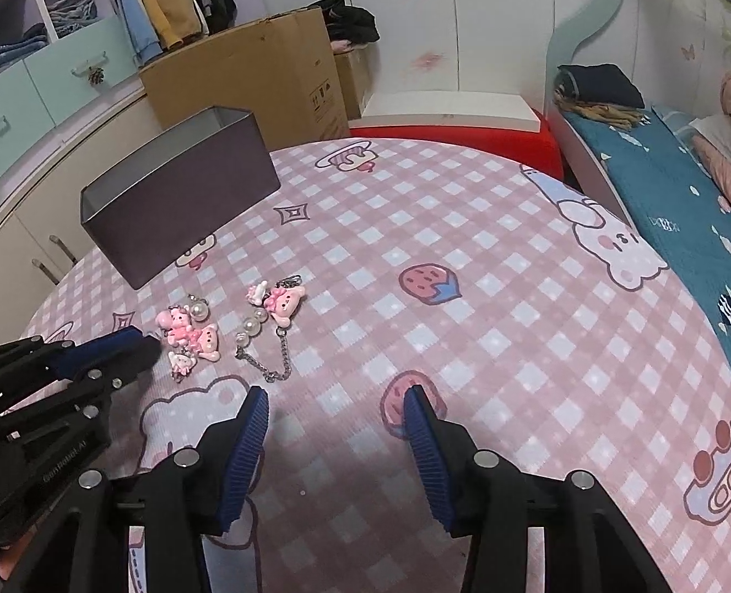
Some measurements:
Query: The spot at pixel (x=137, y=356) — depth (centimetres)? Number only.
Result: 14.9
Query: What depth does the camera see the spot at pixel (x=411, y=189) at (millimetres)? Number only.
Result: 228
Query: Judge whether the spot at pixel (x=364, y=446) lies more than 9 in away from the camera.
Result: No.
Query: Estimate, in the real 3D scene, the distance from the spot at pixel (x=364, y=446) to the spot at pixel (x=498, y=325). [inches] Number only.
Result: 3.2
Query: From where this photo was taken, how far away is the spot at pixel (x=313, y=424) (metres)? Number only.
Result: 0.135
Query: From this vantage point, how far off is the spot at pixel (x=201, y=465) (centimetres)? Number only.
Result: 6.9
